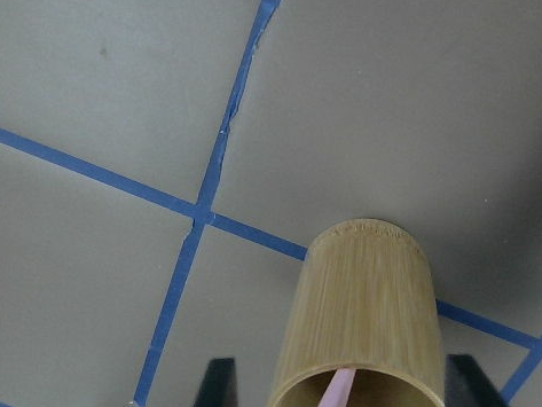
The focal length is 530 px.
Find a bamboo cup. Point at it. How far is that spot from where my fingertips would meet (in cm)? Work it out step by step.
Where the fingertips would meet: pixel (339, 382), depth ≈ 16.0 cm
Bamboo cup: pixel (362, 315), depth ≈ 23.8 cm
Ahead = object depth - fingertip depth = 23.8 - 16.0 = 7.8 cm
Right of the fingertips ≈ 1.6 cm
Down from the fingertips ≈ -0.2 cm
Distance = sqrt(ahead^2 + right^2 + down^2) = sqrt(7.8^2 + 1.6^2 + (-0.2)^2) = 8.0 cm
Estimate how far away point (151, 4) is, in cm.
29.0
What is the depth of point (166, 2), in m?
0.29
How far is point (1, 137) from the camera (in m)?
0.34
